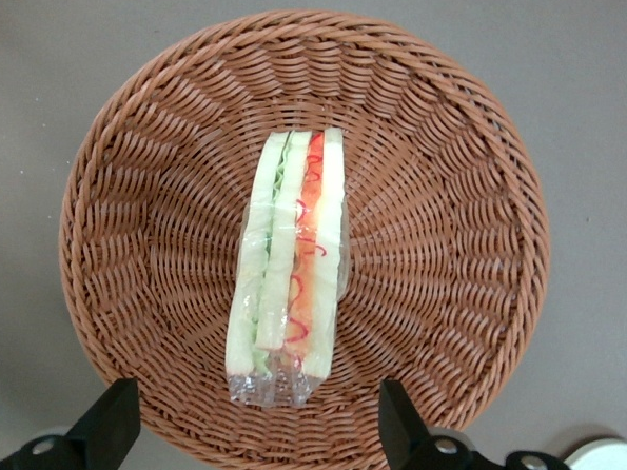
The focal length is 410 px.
In the gripper frame, what is the left/right and up/down move toward the sandwich @ (290,261) (cm)? Round it. -> Needs 1 cm right and 4 cm up to point at the sandwich @ (290,261).
Tell me the distance from the viewpoint to the sandwich @ (290,261). Measure in cm. Round it. -> Somewhere near 20 cm.
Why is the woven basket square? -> The woven basket is actually round, not square.
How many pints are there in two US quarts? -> There are four US pints in two US quarts.
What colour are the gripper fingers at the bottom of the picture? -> The gripper fingers are black.
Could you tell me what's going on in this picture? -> A sandwich in clear plastic wrapping lies in a round woven basket on a grey surface, with two dark gripper fingers reaching in from the bottom edge.
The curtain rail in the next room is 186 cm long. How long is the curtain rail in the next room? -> The curtain rail in the next room is 186 cm long.
What move in the gripper's own frame would carry the fingertips to the basket @ (143,208) (cm)? Round it. -> 9 cm left, 6 cm up and 13 cm forward in the hand's frame.
